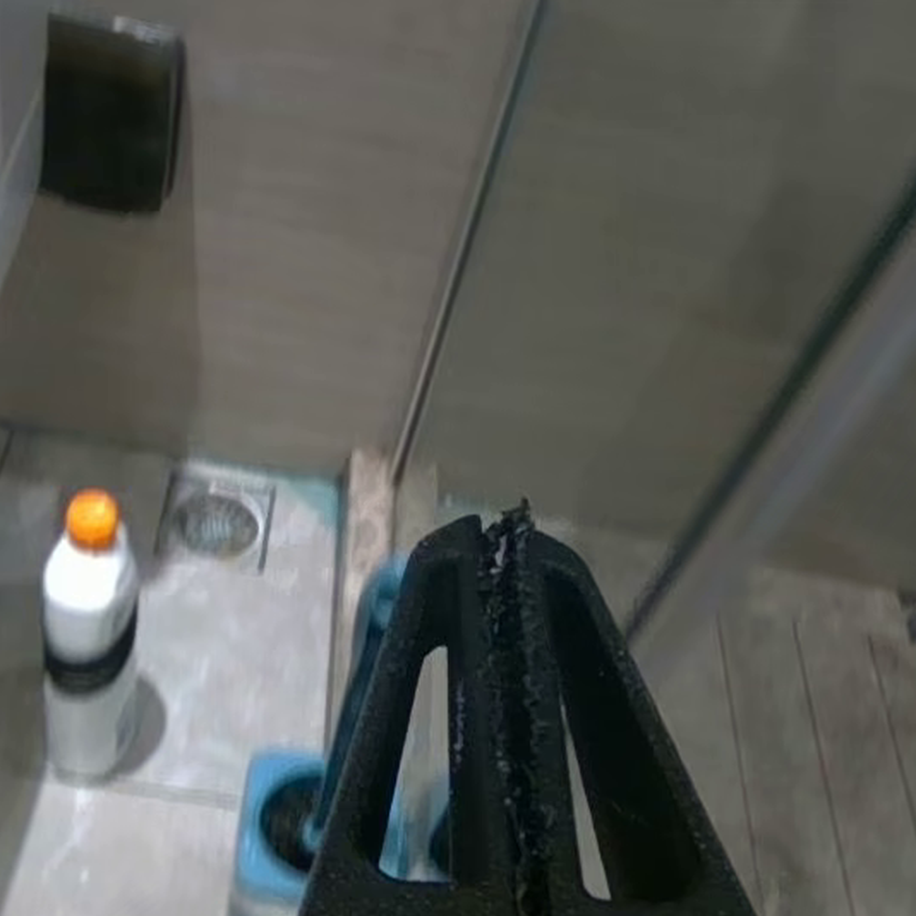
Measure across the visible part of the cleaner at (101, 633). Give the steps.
Physical size ~ 5.9 cm
Endpoints: (43, 633), (134, 633)
Apparent size = 134 - 43 = 91 px
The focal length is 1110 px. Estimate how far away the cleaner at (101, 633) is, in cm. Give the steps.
Depth = focal length * physical size / apparent size = 1110 * 5.9 / 91 = 72.0 cm
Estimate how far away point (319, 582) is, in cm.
101.9
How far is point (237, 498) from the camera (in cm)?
104.5
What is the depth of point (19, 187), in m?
0.65
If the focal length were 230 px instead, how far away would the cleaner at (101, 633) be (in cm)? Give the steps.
Depth = focal length * physical size / apparent size = 230 * 5.9 / 91 = 14.9 cm
